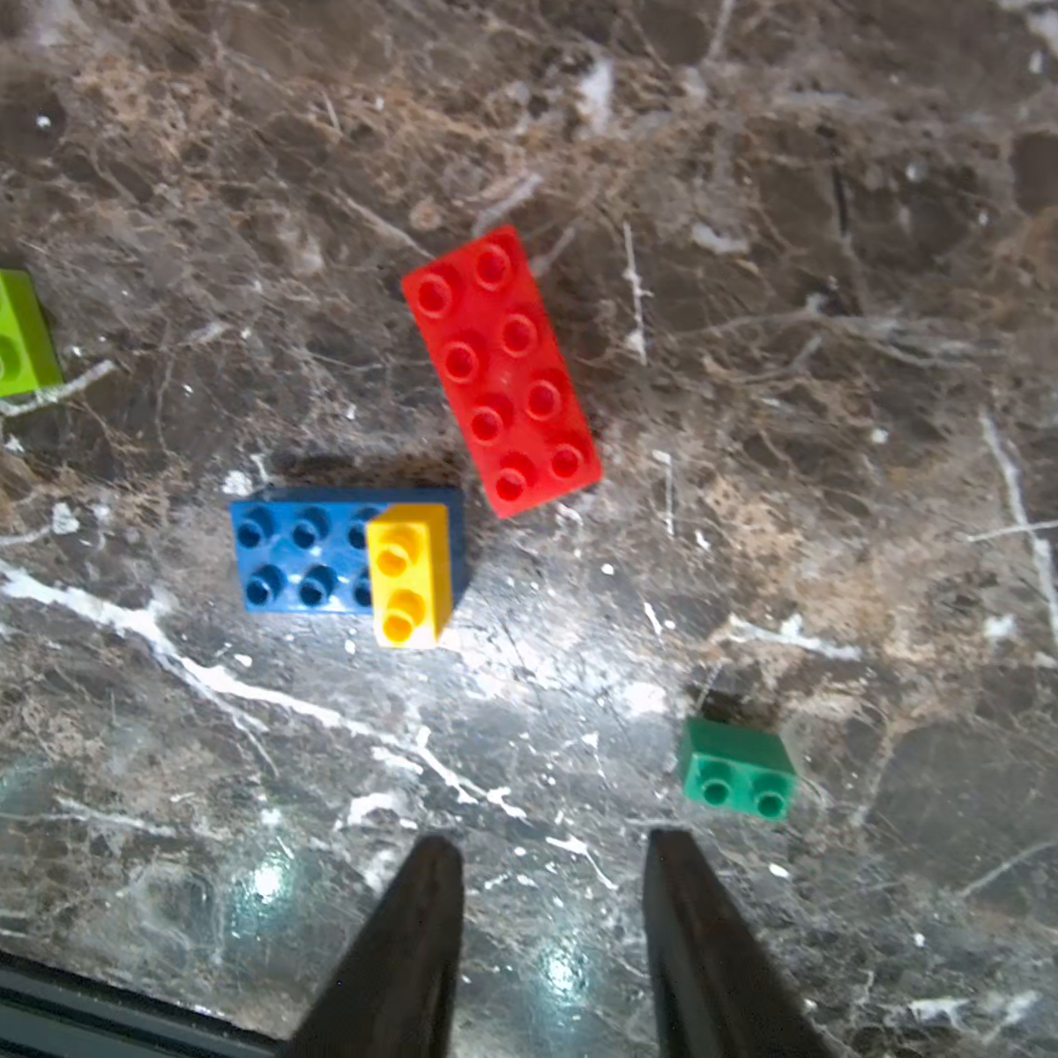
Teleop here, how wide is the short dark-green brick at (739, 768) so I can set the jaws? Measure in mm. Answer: 35 mm.
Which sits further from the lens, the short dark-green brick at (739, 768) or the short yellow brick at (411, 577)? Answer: The short dark-green brick.
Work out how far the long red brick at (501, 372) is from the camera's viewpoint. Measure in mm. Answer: 155 mm.
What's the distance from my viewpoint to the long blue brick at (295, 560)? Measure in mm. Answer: 173 mm.
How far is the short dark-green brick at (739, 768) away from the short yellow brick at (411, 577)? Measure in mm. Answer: 111 mm.
